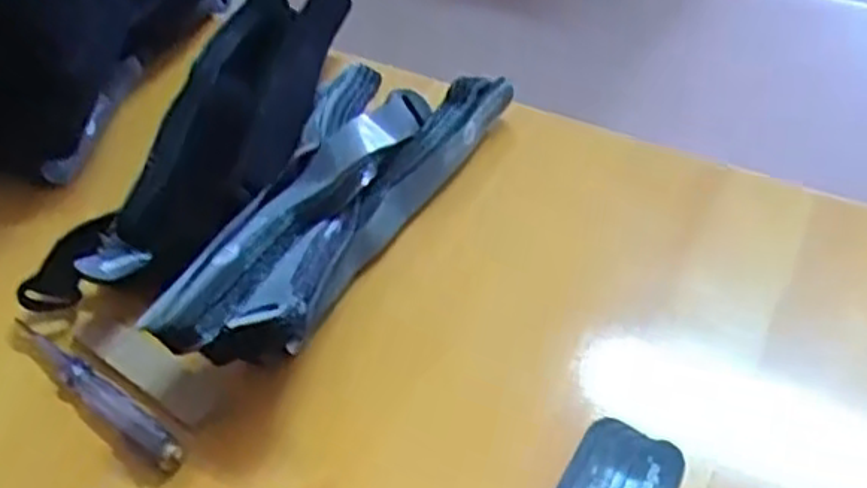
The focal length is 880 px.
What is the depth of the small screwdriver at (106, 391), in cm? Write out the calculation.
Opposite edges: (17, 322), (181, 463)
Actual size across the view ~ 9.6 cm
Size in pixels = sqrt((181 - 17)**2 + (463 - 322)**2) = 216 px
Depth = focal length * actual size / size in pixels = 880 * 9.6 / 216 = 39.1 cm
